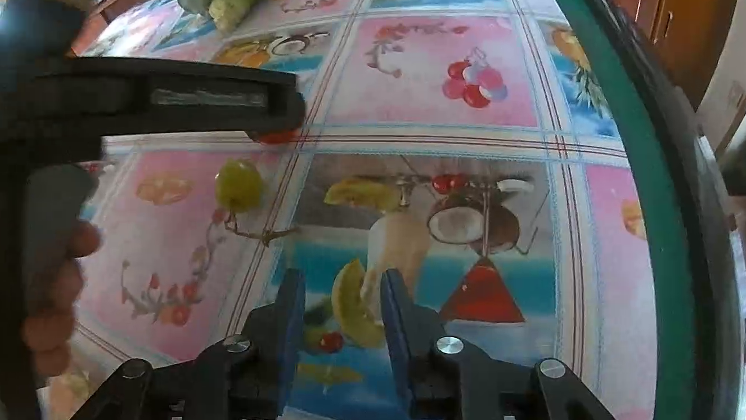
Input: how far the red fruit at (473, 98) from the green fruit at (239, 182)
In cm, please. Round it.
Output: 14 cm or so.
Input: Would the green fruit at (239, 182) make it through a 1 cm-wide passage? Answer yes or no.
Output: no
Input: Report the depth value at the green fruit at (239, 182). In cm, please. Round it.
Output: It's roughly 16 cm from the lens.
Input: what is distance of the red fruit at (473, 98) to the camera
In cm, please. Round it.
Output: The red fruit at (473, 98) sits about 18 cm away.
